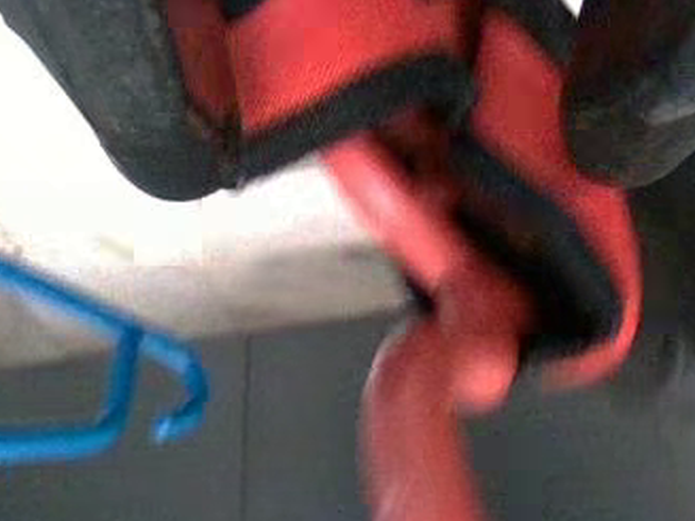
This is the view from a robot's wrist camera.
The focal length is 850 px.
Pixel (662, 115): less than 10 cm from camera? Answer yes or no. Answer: Yes
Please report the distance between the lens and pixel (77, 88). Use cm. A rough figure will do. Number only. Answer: 7
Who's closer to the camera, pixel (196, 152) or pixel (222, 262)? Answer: pixel (196, 152)
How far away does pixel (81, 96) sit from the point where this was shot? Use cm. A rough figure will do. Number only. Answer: 7
